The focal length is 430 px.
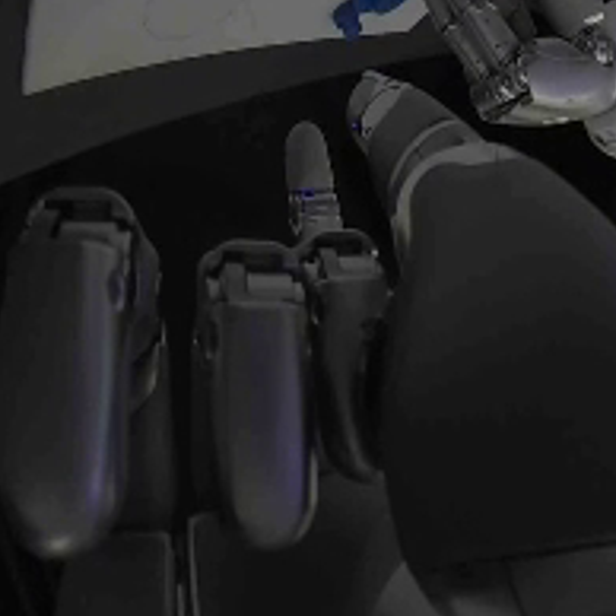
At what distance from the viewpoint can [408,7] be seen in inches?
14.39

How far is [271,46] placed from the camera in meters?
0.31

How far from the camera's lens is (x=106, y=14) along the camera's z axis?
174mm

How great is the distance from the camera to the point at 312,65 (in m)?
0.39

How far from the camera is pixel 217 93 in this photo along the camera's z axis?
1.104 ft

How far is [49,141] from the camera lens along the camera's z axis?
253 mm

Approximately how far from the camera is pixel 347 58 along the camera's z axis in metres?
0.42

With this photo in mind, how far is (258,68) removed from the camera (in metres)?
0.33
